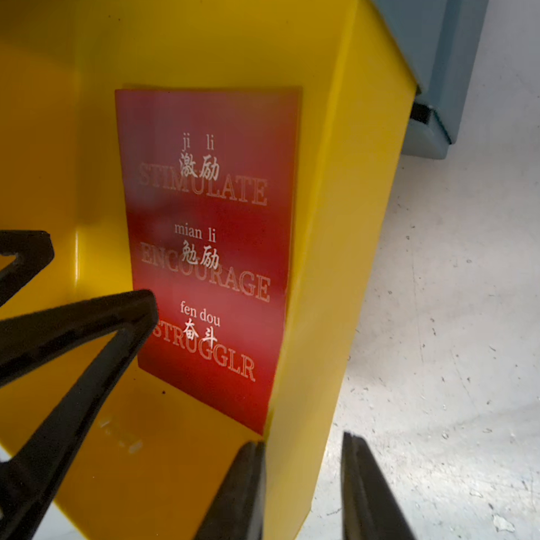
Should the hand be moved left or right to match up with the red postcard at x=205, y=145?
Left.
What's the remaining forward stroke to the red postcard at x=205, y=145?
0.101 m.
